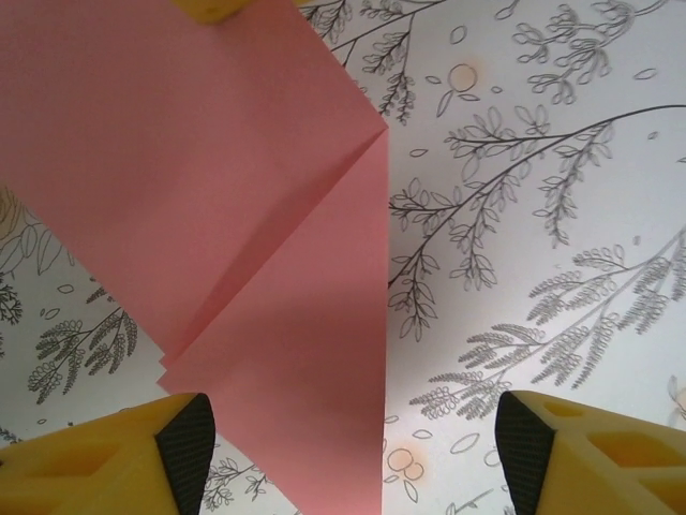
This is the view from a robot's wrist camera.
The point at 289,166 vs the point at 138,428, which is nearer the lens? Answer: Should be the point at 138,428.
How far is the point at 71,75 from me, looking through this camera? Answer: I'd estimate 12 centimetres.
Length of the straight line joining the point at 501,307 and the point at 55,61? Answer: approx 16 centimetres
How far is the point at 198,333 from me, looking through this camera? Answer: Its depth is about 14 centimetres.
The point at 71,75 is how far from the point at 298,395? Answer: Looks like 12 centimetres.
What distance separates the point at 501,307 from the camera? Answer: 14 centimetres from the camera.
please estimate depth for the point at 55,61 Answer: 12 centimetres, roughly.
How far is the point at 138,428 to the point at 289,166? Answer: They're about 8 centimetres apart.
